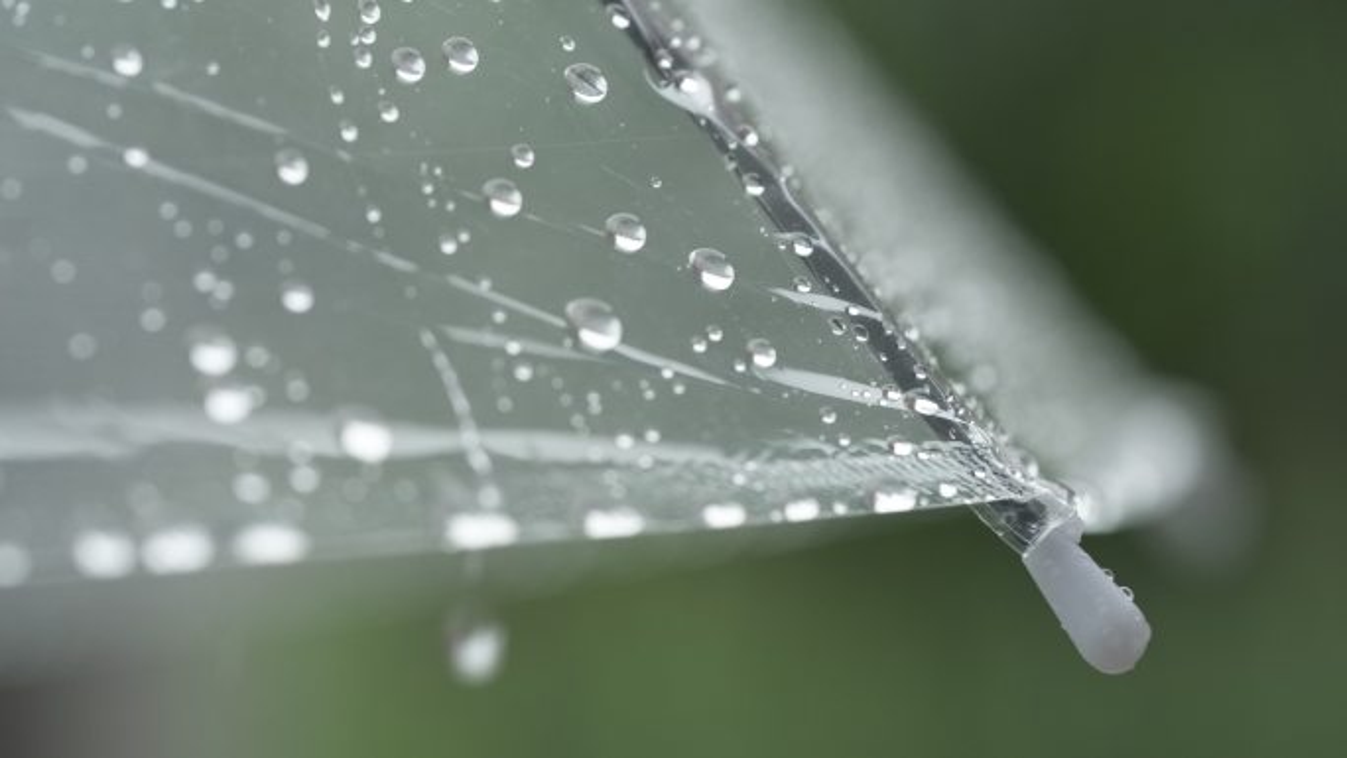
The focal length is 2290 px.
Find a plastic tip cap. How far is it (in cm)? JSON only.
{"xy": [1088, 601], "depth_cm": 21.8}
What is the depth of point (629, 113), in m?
0.241
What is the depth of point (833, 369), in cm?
22.8
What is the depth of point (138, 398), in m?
0.197
